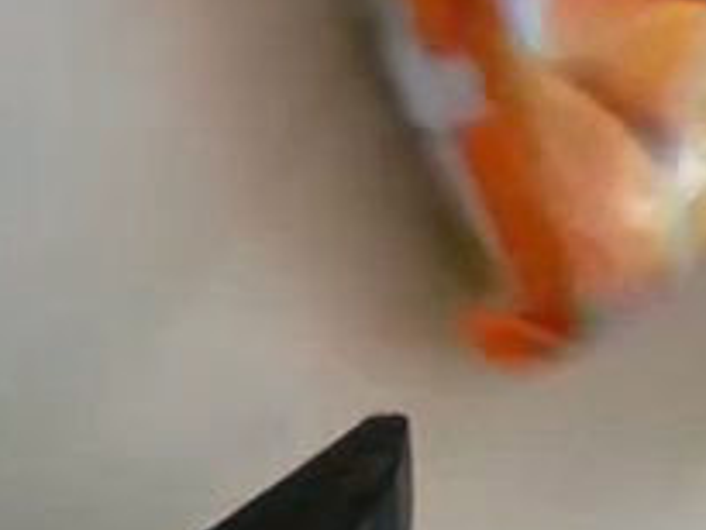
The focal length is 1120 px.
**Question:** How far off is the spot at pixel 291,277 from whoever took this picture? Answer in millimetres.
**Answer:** I'd say 154 millimetres.

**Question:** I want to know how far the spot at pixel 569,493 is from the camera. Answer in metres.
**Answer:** That's 0.181 metres.

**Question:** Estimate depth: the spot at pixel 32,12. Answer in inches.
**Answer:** 5.4 inches, roughly.

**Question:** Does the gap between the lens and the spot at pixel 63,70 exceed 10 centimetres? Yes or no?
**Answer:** Yes

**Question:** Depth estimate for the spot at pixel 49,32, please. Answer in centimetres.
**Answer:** About 13.8 centimetres.

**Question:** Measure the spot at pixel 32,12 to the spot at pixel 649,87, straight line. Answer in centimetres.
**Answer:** Approximately 8.0 centimetres.

